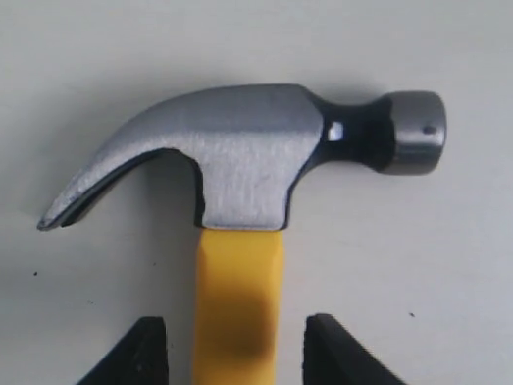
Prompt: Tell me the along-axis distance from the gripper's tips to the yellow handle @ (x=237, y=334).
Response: approximately 7 millimetres

